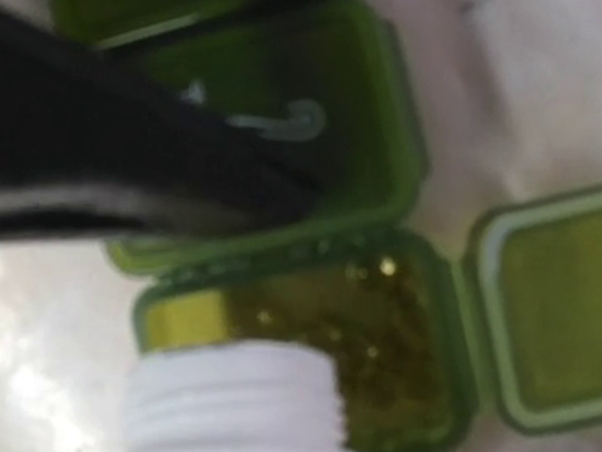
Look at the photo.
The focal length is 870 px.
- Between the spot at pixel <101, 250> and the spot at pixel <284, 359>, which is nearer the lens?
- The spot at pixel <284, 359>, I think.
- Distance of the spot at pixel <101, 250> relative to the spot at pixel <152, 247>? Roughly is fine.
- The distance is about 1 in.
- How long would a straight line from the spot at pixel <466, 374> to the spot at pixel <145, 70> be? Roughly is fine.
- roughly 2 in
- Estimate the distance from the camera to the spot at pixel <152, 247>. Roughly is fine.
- Looks like 4 in.
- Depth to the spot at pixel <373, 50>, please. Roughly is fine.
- Maybe 4 in.
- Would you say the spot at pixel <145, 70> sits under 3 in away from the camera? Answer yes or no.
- no
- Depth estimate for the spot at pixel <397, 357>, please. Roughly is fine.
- 4 in.
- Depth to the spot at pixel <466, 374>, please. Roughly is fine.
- The camera is 4 in from the spot at pixel <466, 374>.
